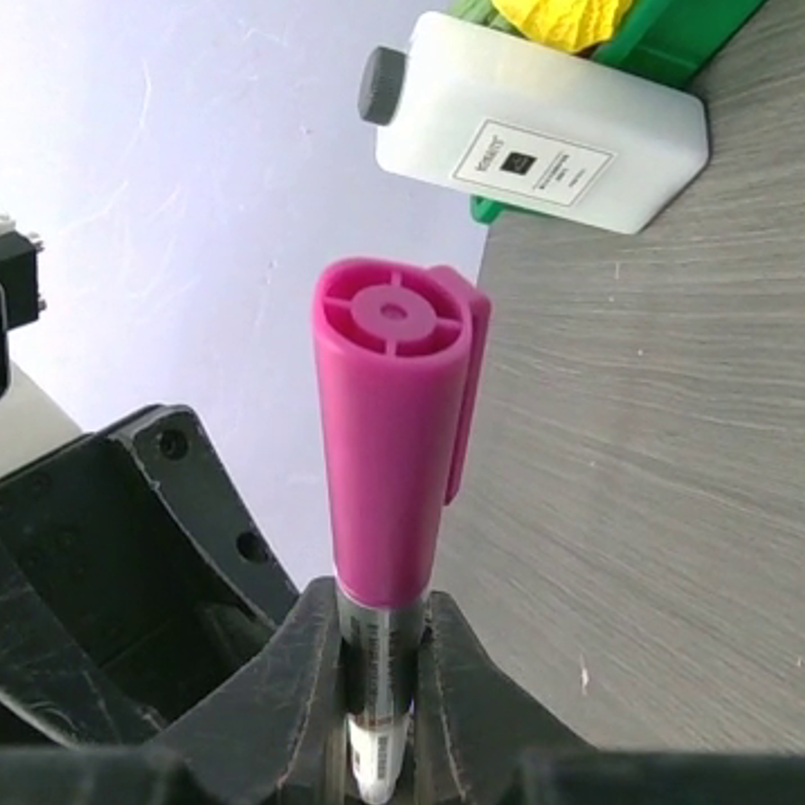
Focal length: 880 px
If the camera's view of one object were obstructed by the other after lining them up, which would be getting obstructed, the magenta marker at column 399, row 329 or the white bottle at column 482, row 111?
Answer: the white bottle
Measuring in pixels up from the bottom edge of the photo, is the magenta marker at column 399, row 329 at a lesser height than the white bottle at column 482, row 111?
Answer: yes
